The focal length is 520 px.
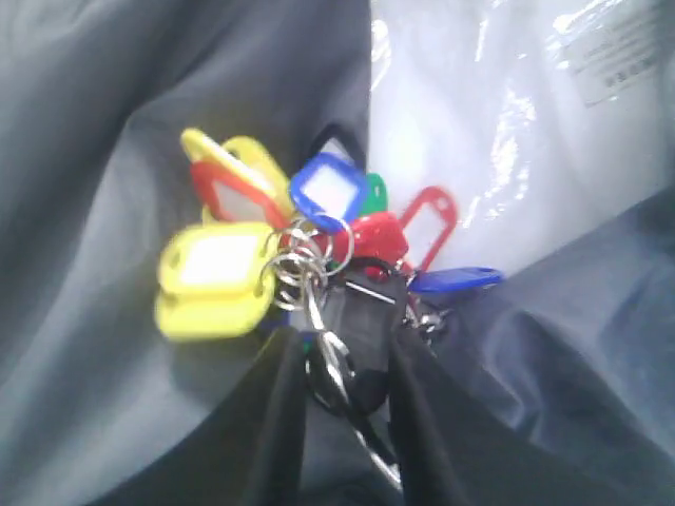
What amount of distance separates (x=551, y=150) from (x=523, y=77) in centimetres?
3.4

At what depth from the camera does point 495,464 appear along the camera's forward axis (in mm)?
63

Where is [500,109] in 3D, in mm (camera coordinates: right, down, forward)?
(72, -53, 229)

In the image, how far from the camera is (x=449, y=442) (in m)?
0.07

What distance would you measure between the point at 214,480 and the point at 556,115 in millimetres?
214

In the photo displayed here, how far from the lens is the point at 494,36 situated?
0.23 metres

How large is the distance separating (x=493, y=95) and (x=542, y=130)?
1.04 inches

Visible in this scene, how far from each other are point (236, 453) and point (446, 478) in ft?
0.08

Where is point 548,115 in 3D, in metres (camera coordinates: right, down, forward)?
(0.092, -0.050, 0.228)

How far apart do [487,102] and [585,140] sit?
4.5 centimetres

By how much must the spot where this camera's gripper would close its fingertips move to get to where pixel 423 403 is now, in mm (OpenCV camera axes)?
(11, -9, -44)

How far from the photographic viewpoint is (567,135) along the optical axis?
0.744 ft

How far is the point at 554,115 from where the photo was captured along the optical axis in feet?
0.75

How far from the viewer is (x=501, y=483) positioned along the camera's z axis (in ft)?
0.20

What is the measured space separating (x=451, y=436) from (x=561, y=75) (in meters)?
0.20

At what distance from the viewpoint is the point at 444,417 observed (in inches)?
2.83

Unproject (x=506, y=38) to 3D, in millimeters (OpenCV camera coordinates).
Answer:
(75, -85, 230)

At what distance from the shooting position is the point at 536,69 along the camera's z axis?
228 mm

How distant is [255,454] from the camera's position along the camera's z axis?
6.4cm
